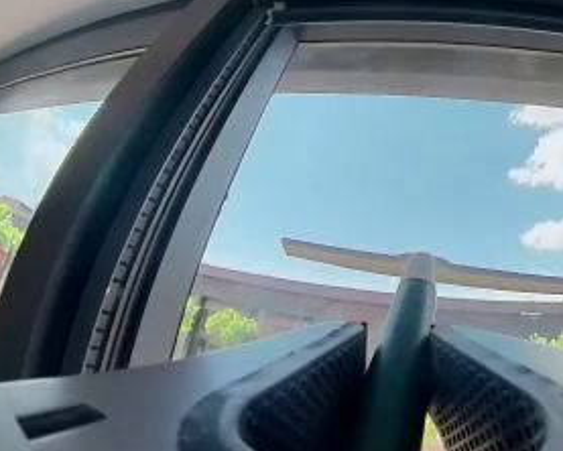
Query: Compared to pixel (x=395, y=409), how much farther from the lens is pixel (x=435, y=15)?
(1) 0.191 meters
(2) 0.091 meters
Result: (1) 0.191 meters
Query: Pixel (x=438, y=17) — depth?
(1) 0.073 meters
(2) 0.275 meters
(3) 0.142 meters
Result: (2) 0.275 meters
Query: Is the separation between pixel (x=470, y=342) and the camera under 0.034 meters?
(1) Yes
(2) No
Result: (2) No
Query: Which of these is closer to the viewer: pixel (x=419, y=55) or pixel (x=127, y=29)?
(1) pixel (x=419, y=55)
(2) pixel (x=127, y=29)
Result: (1) pixel (x=419, y=55)
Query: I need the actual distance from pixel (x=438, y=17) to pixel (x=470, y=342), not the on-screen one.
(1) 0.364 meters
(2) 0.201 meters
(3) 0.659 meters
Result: (1) 0.364 meters
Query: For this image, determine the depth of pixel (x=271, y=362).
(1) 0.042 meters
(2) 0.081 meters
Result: (2) 0.081 meters
